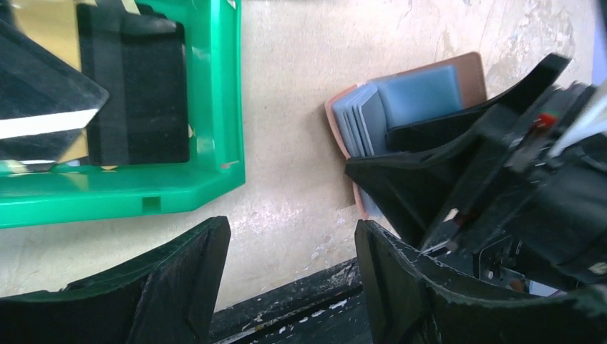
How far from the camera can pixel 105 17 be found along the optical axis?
0.536 ft

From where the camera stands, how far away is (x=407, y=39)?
0.955 feet

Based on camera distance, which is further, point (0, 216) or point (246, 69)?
point (246, 69)

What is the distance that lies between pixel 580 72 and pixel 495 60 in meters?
0.246

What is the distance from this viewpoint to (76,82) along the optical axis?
0.159 m

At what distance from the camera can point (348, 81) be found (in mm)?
262

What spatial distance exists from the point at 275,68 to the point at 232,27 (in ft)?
0.190

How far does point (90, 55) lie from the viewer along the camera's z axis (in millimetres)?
161

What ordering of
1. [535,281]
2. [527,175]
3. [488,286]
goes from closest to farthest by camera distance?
[488,286]
[527,175]
[535,281]

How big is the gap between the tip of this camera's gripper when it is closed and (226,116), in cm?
7.1

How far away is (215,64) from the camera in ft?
0.531

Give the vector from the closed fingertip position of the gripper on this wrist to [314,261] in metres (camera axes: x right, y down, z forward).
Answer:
(0.013, 0.050, 0.116)

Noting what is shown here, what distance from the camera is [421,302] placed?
0.068m

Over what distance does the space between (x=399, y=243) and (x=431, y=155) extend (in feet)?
0.244

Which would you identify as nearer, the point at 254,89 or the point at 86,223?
the point at 86,223

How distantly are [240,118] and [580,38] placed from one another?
0.581 metres

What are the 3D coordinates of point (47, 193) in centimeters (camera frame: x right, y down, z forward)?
(-9.4, 0.7, 11.0)

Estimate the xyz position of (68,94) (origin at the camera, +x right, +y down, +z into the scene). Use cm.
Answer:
(-12.4, -4.1, 15.7)

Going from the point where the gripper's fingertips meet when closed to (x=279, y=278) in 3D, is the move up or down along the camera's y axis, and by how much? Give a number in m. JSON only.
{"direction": "down", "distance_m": 0.060}

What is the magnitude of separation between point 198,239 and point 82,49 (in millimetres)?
128

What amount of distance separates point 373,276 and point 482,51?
34.9 cm

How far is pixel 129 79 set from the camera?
0.565 feet

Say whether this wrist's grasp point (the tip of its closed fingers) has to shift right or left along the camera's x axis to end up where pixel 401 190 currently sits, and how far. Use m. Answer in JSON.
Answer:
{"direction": "right", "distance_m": 0.066}

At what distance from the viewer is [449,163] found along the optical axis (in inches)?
6.11

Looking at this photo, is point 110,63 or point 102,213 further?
point 110,63

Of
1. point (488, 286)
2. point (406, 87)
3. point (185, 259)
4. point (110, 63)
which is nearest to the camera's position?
point (488, 286)

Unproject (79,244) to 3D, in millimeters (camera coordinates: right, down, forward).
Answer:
(-133, 40, 177)
